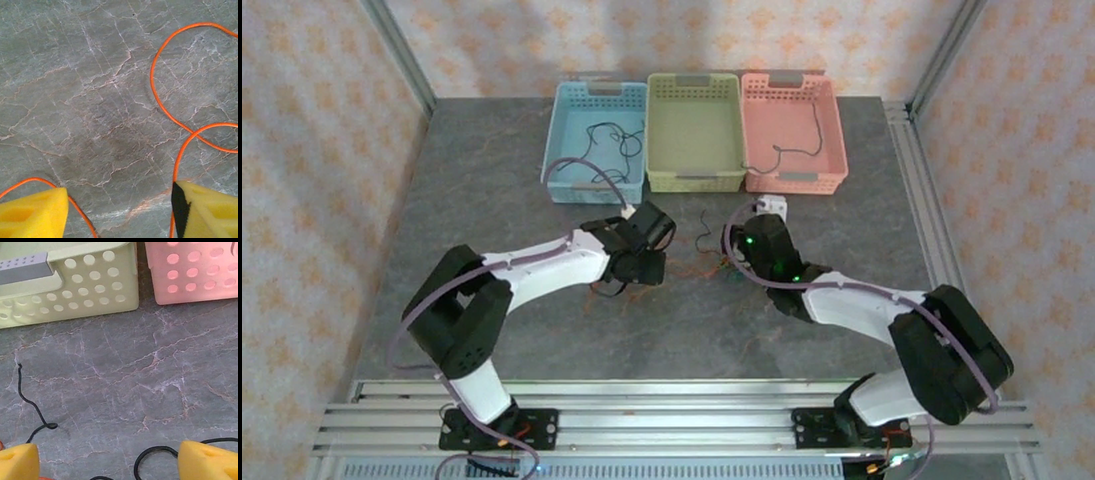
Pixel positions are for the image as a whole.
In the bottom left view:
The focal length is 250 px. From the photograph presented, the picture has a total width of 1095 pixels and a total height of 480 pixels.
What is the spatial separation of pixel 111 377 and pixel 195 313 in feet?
0.31

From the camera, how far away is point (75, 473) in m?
0.17

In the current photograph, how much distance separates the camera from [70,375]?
0.22m

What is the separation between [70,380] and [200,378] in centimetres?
10.8

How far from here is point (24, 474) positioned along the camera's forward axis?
0.08m

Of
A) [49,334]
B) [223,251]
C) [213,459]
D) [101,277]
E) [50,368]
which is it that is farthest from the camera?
[49,334]

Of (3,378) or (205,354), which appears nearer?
(205,354)

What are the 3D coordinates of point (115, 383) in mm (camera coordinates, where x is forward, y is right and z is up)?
(204, -3, -19)

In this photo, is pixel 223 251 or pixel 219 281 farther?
pixel 219 281

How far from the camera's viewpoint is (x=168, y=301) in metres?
0.22

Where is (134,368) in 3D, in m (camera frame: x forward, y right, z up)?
(0.207, 0.013, -0.006)

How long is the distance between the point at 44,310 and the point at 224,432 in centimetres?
18.2

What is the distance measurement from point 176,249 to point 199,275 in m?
0.03

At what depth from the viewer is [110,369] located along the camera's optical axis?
0.21 m

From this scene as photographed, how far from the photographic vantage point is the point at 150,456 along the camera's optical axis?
17.1 centimetres

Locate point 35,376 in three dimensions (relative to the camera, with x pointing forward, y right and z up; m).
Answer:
(0.223, -0.077, -0.015)

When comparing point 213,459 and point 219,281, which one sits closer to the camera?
point 213,459

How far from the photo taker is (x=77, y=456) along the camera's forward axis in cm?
18.1

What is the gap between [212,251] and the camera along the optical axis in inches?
6.69

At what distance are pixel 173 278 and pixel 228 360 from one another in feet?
0.25

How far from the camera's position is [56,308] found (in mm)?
227

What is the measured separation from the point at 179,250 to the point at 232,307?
3.14 inches

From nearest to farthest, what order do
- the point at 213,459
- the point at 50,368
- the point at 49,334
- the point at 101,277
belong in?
the point at 213,459
the point at 101,277
the point at 50,368
the point at 49,334
